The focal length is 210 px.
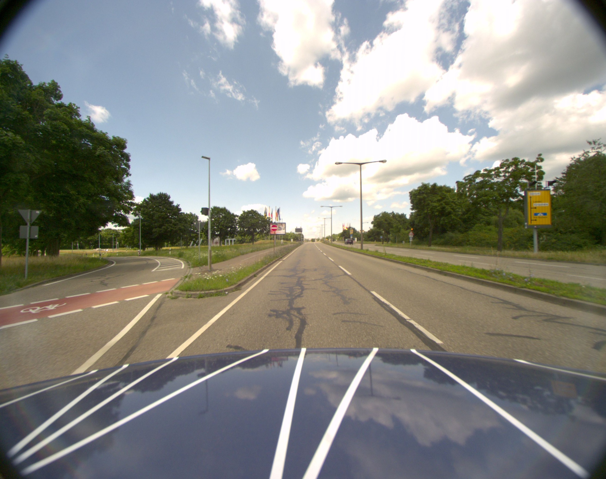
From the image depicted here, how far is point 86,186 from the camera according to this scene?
12834 mm

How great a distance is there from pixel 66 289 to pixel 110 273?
538cm

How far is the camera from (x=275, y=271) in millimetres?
11415

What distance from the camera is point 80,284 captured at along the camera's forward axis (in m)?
10.2

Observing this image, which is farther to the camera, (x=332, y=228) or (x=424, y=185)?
(x=332, y=228)

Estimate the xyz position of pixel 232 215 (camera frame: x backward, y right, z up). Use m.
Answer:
(-71.64, -24.00, 8.68)

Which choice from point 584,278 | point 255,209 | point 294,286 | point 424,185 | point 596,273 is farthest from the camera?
point 255,209

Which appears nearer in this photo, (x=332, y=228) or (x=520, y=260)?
(x=520, y=260)

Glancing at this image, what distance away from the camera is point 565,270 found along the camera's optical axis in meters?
11.5

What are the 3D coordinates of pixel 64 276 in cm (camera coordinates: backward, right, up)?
(-1211, -1365, -194)

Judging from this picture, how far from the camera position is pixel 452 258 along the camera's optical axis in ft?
61.3

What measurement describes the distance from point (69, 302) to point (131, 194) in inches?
867

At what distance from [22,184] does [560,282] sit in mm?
23241

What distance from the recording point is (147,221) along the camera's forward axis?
2061 inches

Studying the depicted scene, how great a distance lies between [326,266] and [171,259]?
20086 millimetres

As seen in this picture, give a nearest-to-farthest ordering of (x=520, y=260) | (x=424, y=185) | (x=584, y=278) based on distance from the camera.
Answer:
(x=584, y=278)
(x=520, y=260)
(x=424, y=185)

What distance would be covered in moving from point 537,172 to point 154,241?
65.3 meters

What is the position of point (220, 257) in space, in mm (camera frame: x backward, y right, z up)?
(-16739, -6581, -1237)

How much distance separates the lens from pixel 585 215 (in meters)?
19.8

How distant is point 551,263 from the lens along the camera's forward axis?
15147 millimetres

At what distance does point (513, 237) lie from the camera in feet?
84.9

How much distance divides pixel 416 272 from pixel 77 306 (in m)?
12.7

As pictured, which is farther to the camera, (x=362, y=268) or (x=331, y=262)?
(x=331, y=262)
